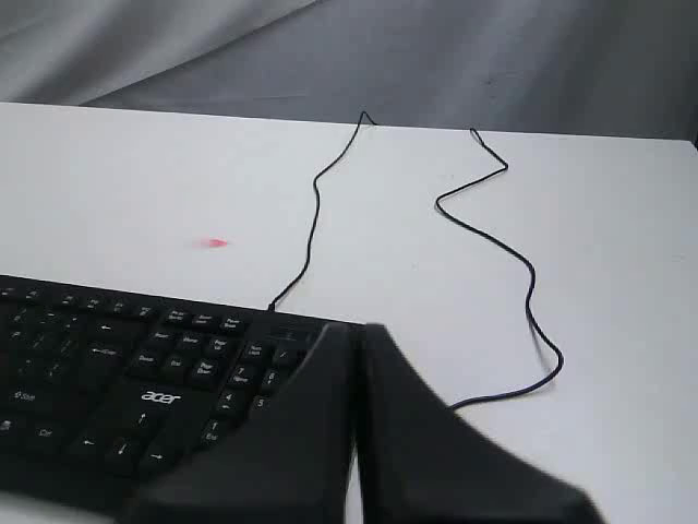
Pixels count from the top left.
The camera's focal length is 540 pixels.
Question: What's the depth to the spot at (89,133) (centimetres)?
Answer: 66.0

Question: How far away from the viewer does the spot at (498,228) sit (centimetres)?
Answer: 47.9

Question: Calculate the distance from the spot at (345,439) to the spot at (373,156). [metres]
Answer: 0.543

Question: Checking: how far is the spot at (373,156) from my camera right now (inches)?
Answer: 23.8

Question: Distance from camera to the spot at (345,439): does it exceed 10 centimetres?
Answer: No.

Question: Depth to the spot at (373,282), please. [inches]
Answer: 16.4

